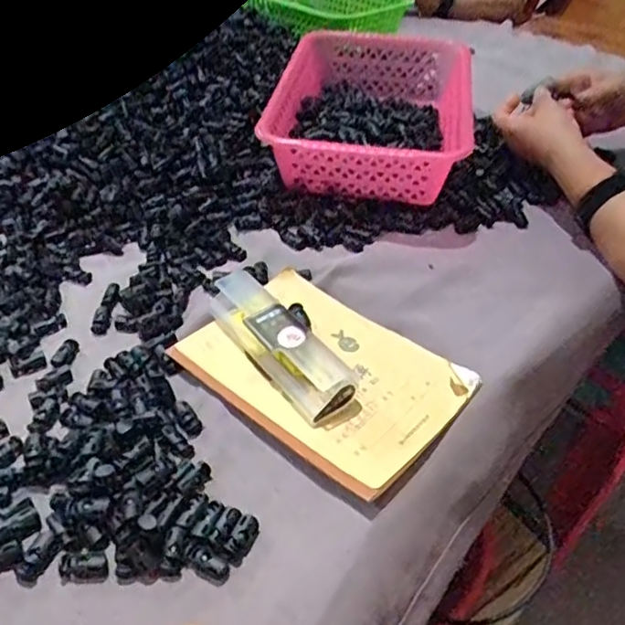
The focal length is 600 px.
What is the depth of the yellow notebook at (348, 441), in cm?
48.4
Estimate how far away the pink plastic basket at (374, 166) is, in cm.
71.3
